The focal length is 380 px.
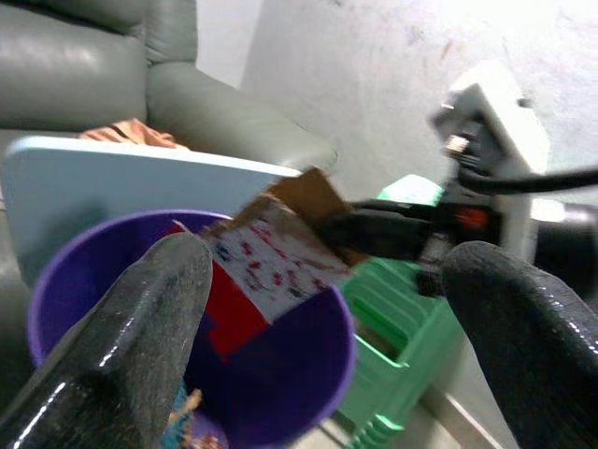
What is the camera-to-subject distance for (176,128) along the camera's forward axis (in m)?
0.883

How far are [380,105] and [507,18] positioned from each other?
1.166ft

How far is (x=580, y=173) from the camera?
12.6 centimetres

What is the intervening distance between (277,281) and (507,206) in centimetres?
18.1

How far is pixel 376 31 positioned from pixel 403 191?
0.550 metres

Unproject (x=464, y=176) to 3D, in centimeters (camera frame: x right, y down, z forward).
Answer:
(6.1, -1.9, 14.1)

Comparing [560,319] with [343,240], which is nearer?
[560,319]

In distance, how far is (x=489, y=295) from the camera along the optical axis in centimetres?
8.2

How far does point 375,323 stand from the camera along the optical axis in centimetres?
83.1

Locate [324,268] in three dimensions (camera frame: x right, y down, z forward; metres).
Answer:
(0.016, 0.031, 0.275)

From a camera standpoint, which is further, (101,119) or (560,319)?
(101,119)

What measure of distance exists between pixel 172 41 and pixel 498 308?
1095 millimetres

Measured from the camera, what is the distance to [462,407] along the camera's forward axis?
1.015 metres

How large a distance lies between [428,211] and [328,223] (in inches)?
2.75

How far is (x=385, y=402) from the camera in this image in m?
0.810

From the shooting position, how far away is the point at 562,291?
7.0 cm

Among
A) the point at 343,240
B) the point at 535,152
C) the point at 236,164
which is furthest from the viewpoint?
the point at 236,164

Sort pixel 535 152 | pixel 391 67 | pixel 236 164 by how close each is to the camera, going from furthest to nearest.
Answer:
pixel 391 67
pixel 236 164
pixel 535 152

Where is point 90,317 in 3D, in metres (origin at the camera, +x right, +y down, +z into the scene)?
(-0.036, 0.015, 0.063)

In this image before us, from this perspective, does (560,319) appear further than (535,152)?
No

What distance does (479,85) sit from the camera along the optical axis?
0.465 feet

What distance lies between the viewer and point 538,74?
81.7cm

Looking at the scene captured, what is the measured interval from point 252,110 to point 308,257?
0.689 meters
